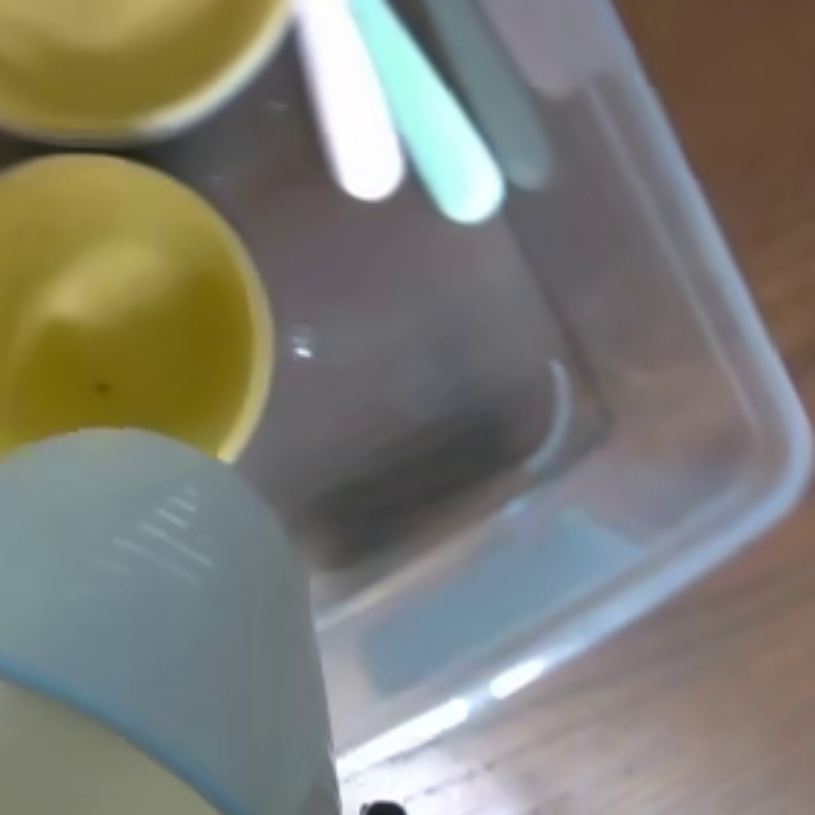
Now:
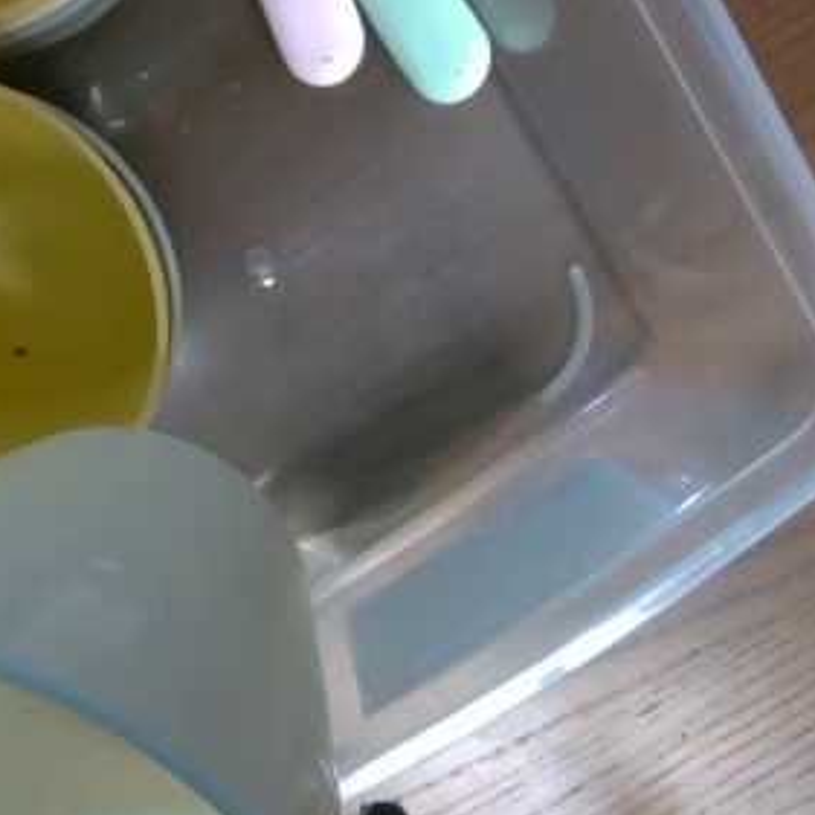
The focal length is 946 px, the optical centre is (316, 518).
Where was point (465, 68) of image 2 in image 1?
[479, 196]
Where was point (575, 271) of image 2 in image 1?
[556, 366]
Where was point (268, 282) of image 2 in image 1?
[305, 352]
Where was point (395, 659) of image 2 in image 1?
[393, 665]
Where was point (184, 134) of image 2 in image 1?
[246, 227]
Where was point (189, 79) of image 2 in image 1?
[255, 185]
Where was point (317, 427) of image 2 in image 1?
[335, 478]
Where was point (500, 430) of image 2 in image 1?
[487, 492]
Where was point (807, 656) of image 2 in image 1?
[734, 706]
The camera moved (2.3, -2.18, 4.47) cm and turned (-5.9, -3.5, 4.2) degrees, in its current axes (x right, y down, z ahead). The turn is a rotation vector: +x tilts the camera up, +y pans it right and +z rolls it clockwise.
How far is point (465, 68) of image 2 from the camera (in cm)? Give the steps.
Same point in image 1: (479, 196)
Lens distortion: small
Corrected for the turn = (479, 196) rotated by (5.9, 3.5, -4.2) degrees = (518, 64)
Shift in x = 518 − 465 = 53 px
Pixels from centre = 518 − 316 = 202 px
Depth = (focal length × move right − pixels from centre × move ahead) ÷ shift = (946 × 2.3 − 202 × 4.47) ÷ 53 = (2175.8 − 902.94) ÷ 53 = 1272.86 ÷ 53 = 24.0 cm
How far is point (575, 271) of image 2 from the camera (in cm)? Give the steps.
Same point in image 1: (556, 366)
Lens distortion: small
Corrected for the turn = (556, 366) rotated by (5.9, 3.5, -4.2) degrees = (609, 240)
Shift in x = 609 − 575 = 34 px
Pixels from centre = 609 − 316 = 293 px
Depth = (focal length × move right − pixels from centre × move ahead) ÷ shift = (946 × 2.3 − 293 × 4.47) ÷ 34 = (2175.8 − 1309.71) ÷ 34 = 866.09 ÷ 34 = 25.5 cm
